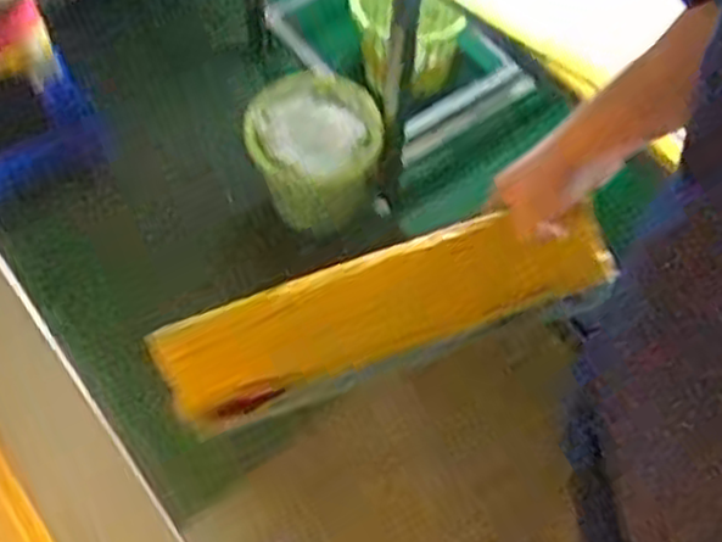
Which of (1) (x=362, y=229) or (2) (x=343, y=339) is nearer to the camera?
(2) (x=343, y=339)

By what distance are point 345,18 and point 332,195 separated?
1.846 ft

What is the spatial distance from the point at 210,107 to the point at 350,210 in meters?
0.42

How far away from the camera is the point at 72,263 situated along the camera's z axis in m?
1.98

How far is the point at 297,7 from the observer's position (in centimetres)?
210.1

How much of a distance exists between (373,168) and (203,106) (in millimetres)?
446

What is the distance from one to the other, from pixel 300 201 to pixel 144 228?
429 millimetres

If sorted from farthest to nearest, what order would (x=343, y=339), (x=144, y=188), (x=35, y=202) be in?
(x=144, y=188) > (x=35, y=202) > (x=343, y=339)

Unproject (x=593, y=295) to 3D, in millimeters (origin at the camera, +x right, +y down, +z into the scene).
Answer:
(208, 22, 805)

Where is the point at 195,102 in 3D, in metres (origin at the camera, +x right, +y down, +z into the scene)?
(-0.372, -0.377, 2.019)

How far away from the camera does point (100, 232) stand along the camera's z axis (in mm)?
1987

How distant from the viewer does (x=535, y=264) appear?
782 mm

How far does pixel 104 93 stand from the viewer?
74.13 inches

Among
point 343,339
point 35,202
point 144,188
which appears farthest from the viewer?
point 144,188

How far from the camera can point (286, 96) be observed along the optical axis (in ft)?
5.97

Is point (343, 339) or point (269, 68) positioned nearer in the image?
point (343, 339)

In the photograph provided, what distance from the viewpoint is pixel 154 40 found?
1.90 metres

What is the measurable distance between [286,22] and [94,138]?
52.1cm

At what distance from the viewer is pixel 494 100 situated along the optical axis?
197.9 centimetres

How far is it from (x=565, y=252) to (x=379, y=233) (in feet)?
3.91

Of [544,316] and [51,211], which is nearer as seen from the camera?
[544,316]

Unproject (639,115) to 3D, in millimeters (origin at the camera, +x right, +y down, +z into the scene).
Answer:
(208, -116, 675)

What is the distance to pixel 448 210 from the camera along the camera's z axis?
201.2cm
